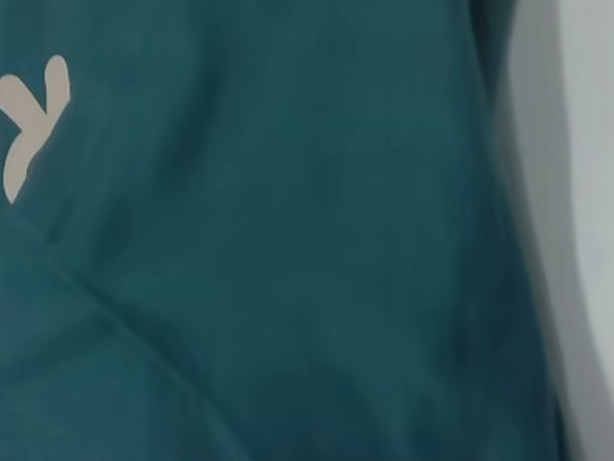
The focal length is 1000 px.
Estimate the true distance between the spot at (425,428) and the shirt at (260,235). Roughly 7.1cm in a straight line.
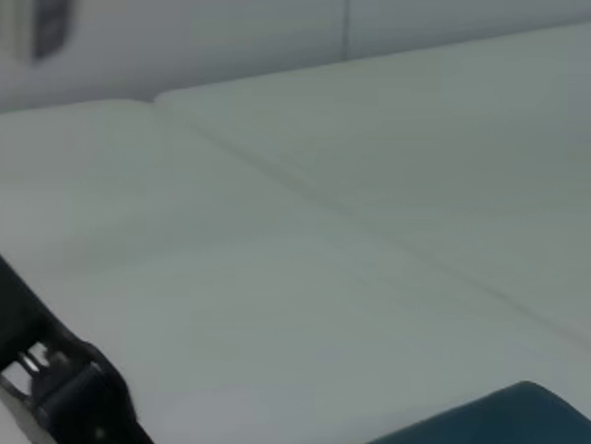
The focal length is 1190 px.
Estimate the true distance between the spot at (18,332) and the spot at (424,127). Roughly 57.5cm in a straight line.
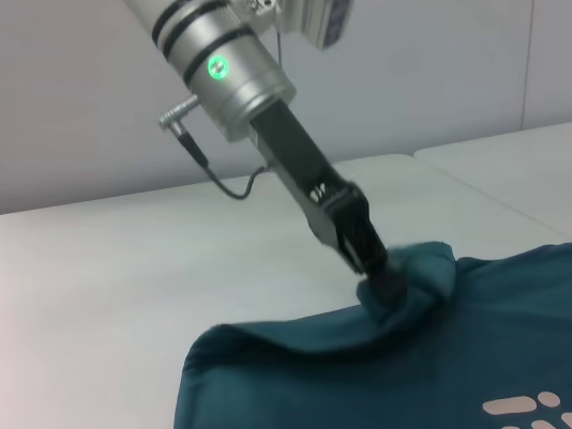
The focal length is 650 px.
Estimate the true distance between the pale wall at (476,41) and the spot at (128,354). Roughly 68.5cm in a straight line.
